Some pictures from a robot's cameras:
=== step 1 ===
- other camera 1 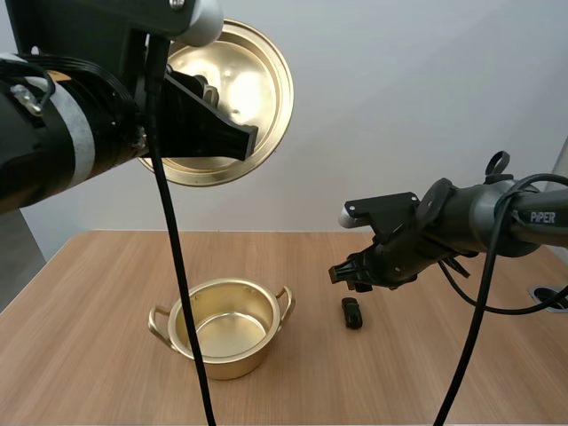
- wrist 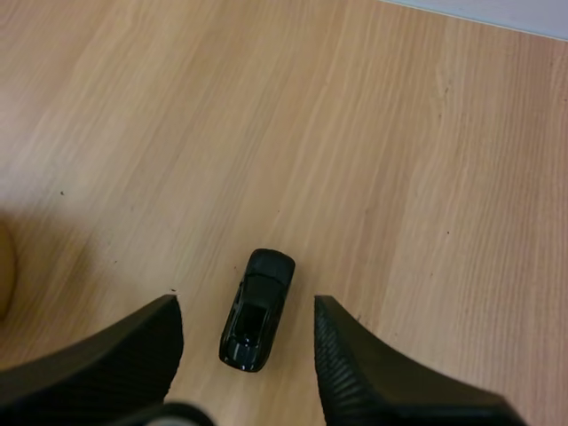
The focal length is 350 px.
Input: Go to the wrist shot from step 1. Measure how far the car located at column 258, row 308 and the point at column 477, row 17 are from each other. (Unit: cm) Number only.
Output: 28
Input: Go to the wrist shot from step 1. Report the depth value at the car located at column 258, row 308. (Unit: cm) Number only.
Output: 19
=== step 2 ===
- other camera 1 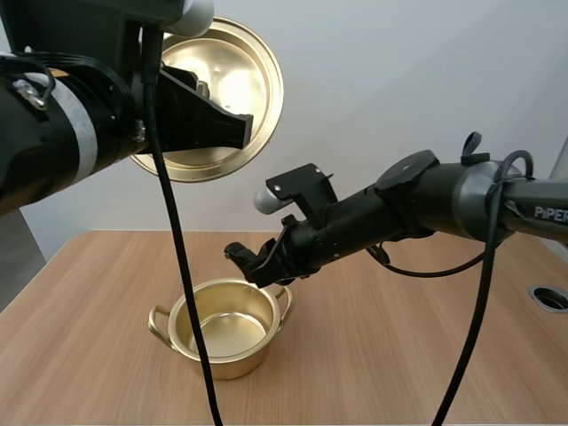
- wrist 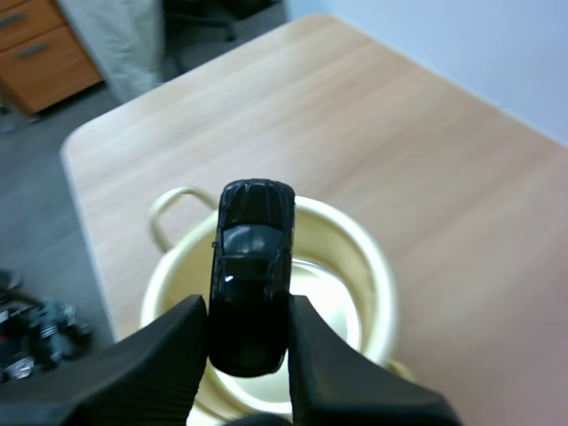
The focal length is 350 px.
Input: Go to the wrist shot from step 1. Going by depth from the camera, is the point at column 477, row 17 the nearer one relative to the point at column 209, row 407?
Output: No.
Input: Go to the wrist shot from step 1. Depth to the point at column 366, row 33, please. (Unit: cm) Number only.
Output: 27
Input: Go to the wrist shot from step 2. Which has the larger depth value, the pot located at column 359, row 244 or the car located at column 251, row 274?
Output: pot
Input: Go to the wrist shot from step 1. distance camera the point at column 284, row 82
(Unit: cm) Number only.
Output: 26
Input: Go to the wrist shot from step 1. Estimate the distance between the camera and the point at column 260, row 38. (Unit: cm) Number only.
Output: 27
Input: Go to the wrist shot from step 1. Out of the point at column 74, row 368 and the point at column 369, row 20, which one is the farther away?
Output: point at column 369, row 20
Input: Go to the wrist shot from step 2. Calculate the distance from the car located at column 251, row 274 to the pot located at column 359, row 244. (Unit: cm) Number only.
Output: 14
